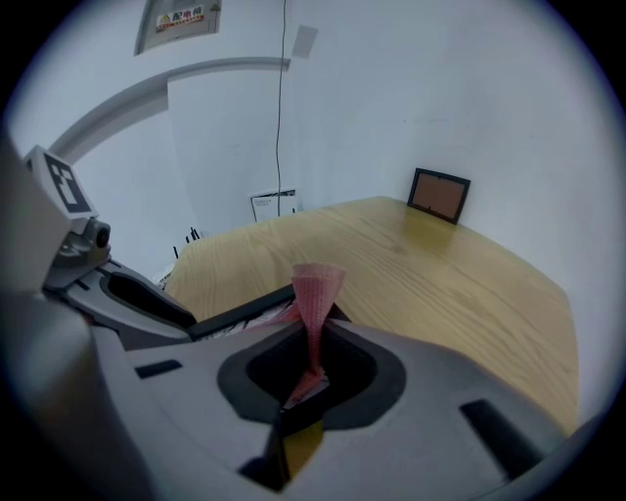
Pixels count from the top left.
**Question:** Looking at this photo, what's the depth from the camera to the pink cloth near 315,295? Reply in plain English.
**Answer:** Somewhere near 10 cm.

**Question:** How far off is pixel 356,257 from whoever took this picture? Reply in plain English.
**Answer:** Depth: 20 cm.

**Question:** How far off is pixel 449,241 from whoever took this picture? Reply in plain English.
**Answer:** Roughly 22 cm.

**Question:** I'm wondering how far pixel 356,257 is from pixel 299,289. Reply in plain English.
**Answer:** I get 12 cm.

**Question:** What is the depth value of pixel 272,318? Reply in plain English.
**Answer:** Pixel 272,318 sits about 12 cm away.

